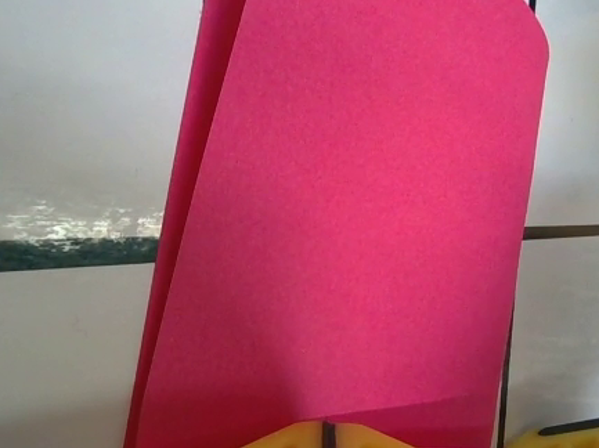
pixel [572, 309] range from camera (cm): 18.3
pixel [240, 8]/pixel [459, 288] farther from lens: pixel [459, 288]
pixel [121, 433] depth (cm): 8.2
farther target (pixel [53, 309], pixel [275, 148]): pixel [275, 148]
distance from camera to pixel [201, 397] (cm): 8.8
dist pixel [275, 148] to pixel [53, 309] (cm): 4.3
